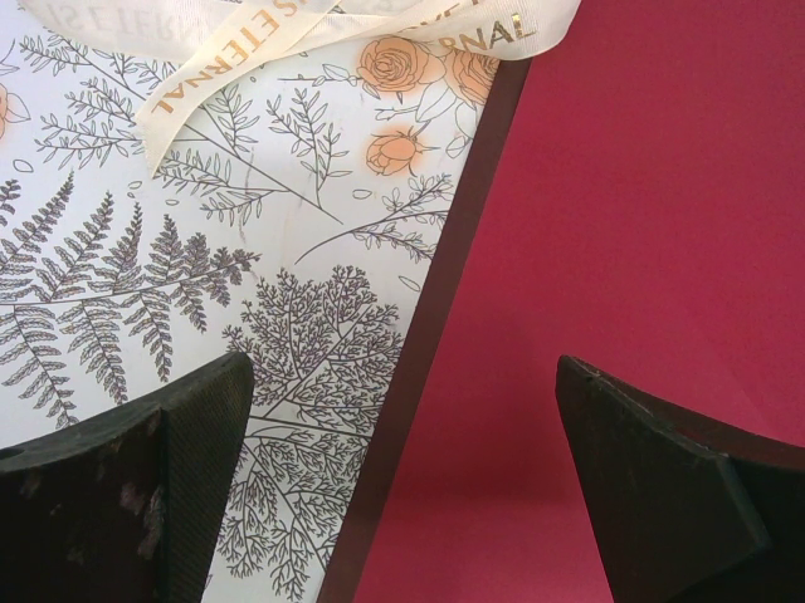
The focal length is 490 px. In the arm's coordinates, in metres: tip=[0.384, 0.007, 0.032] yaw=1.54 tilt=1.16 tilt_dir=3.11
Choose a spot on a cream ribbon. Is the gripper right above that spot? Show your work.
Cream ribbon: at (302, 35)
Where the gripper would land: (402, 373)
Offset right in the image ≈ -0.041 m
Offset up in the image ≈ 0.138 m
Image right, in the arm's axes = (cos(yaw), sin(yaw)) = (cos(1.54), sin(1.54)) = (0.031, 1.000)
Image up, in the arm's axes = (-sin(yaw), cos(yaw)) = (-1.000, 0.031)
Move = offset right × image right + offset up × image up = -0.041 × (0.031, 1.000) + 0.138 × (-1.000, 0.031) = (-0.139, -0.037) m
Target = tip + move = (0.384, 0.007) + (-0.139, -0.037) = (0.245, -0.030) m
Distance to move = √((-0.139)² + (-0.037)²) = 0.144 m
Lined up (within 0.02 m)? 0.144 ≥ 0.02, so no
